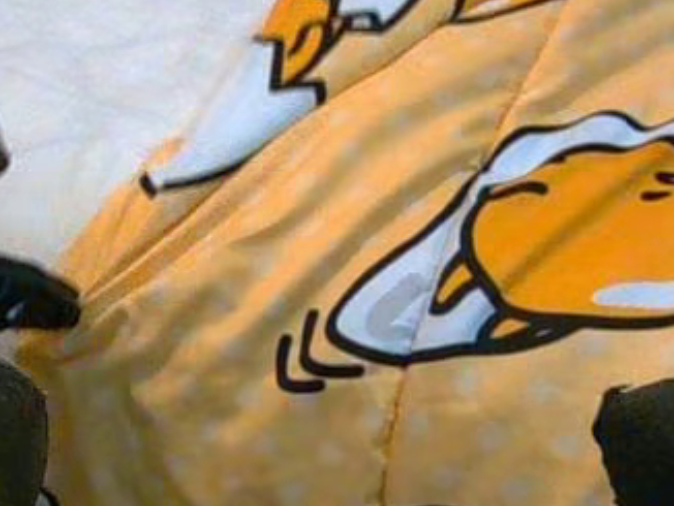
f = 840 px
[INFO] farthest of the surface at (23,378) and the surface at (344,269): The surface at (344,269)
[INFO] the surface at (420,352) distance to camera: 36.9 centimeters
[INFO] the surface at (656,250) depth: 37.7 centimeters
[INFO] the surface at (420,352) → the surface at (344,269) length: 5.4 centimeters
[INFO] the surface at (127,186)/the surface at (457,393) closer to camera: The surface at (457,393)
